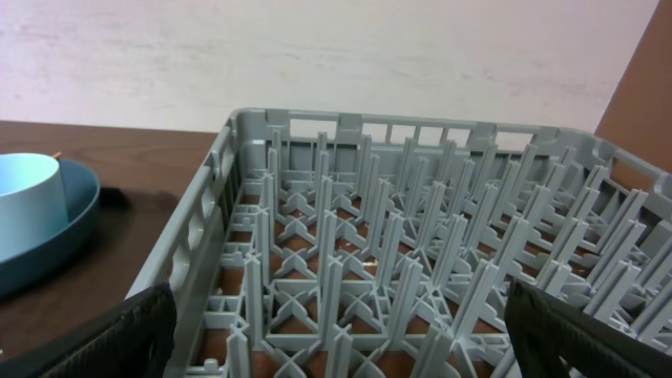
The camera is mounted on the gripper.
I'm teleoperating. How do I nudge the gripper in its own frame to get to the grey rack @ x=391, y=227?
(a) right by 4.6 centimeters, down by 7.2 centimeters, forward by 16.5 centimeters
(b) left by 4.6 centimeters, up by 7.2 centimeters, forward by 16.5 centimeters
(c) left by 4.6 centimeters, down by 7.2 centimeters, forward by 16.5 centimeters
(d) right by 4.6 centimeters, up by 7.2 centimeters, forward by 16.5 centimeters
a
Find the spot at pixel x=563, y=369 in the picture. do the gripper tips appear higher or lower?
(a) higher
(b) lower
a
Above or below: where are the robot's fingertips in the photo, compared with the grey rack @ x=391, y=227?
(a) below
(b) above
a
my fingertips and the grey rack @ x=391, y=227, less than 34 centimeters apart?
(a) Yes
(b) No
a
